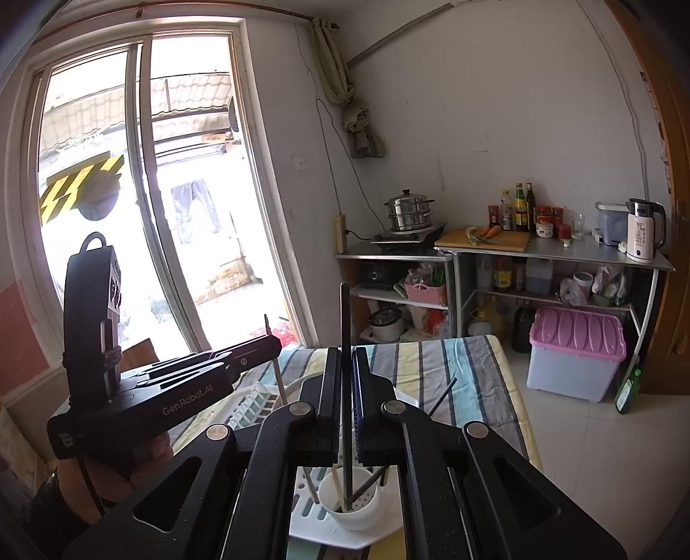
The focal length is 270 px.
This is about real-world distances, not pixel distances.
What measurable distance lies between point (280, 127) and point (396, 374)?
1.382 metres

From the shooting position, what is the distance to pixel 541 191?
3.460ft

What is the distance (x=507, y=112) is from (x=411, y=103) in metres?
0.622

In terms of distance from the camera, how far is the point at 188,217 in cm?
250.1

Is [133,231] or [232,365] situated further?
[133,231]

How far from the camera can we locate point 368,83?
4.672ft

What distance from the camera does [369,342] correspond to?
69.95 inches

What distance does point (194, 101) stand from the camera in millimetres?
1968

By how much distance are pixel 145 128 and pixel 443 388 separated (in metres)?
1.524

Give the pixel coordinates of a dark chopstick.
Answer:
[345, 315]

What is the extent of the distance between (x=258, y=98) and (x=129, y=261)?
3.525ft

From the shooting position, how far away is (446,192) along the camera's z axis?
147.4 cm

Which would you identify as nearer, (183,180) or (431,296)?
(431,296)

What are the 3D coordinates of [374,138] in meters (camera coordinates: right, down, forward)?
(0.217, -1.026, 1.592)

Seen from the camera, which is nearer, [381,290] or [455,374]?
[455,374]

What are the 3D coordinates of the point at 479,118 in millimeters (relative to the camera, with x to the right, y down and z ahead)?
(772, -971, 1128)

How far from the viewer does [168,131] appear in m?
2.061

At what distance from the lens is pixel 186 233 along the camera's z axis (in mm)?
2522
